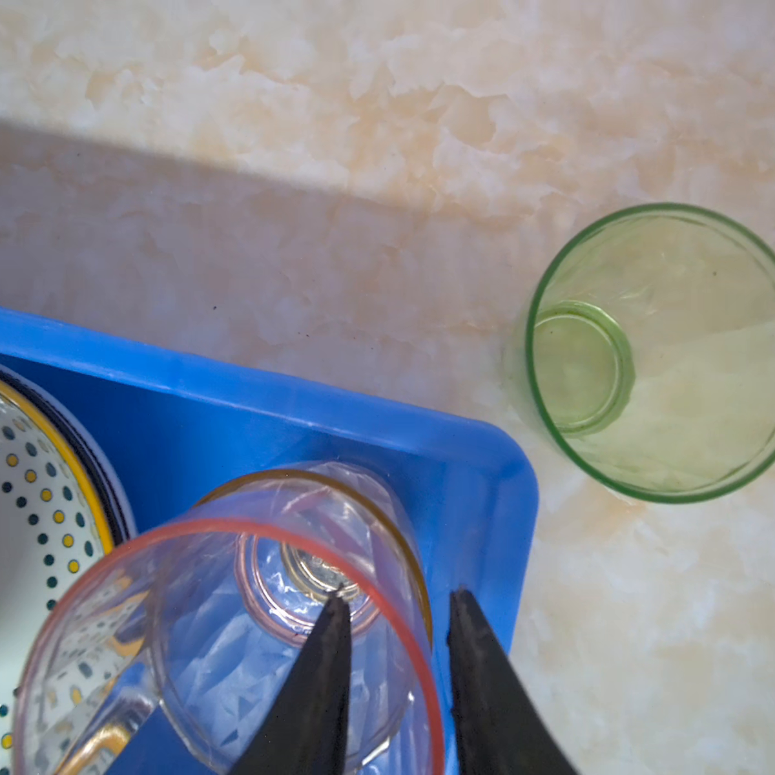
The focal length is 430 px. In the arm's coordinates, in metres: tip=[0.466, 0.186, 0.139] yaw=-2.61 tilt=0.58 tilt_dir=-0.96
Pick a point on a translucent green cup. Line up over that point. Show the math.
Translucent green cup: pixel (619, 391)
Where the gripper would land: (392, 615)
Offset right in the picture ≈ 0.106 m
Offset up in the picture ≈ 0.052 m
Picture right, in the arm's axes = (cos(yaw), sin(yaw)) = (cos(-2.61), sin(-2.61)) = (-0.862, -0.507)
Picture up, in the arm's axes = (-sin(yaw), cos(yaw)) = (0.507, -0.862)
Move = offset right × picture right + offset up × picture up = 0.106 × (-0.862, -0.507) + 0.052 × (0.507, -0.862) = (-0.065, -0.099) m
Goal = tip + move = (0.466, 0.186) + (-0.065, -0.099) = (0.401, 0.087) m
Distance to move = √((-0.065)² + (-0.099)²) = 0.118 m
Lined up before moving (within 0.02 m)? 0.118 ≥ 0.02, so no
